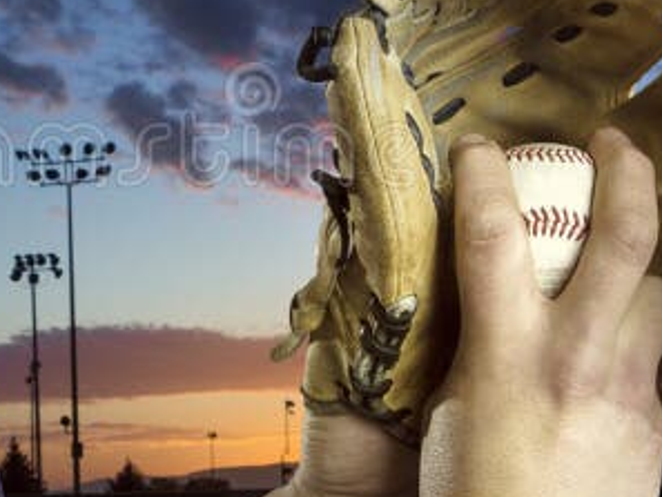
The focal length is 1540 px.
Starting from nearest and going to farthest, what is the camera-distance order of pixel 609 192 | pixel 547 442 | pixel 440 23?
pixel 547 442 < pixel 609 192 < pixel 440 23

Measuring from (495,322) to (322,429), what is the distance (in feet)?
1.86

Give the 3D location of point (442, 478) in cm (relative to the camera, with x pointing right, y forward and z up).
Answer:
(12, 180, -26)

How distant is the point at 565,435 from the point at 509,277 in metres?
0.23

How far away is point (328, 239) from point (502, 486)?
30.8 inches

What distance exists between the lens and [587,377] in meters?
1.86

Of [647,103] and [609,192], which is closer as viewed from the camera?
[609,192]

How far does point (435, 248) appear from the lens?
7.41 ft

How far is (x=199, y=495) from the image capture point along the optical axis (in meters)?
27.8

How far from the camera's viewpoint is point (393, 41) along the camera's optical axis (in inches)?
98.0

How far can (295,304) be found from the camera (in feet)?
8.30

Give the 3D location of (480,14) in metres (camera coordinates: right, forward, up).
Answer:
(0.26, 2.72, 0.41)

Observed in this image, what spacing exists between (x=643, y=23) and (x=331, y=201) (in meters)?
0.66

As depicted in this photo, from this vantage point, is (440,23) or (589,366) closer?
(589,366)

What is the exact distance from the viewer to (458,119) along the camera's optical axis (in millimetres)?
2698

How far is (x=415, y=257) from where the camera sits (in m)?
2.23

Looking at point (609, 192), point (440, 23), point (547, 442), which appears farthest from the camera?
point (440, 23)

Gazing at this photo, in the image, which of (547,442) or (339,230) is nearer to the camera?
(547,442)

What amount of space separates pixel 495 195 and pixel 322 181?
1.36ft

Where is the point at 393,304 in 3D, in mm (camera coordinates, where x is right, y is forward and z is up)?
(86, 2229, -78)

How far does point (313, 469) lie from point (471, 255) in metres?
0.56

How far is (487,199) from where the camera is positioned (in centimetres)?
206

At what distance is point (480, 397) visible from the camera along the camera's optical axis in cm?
186
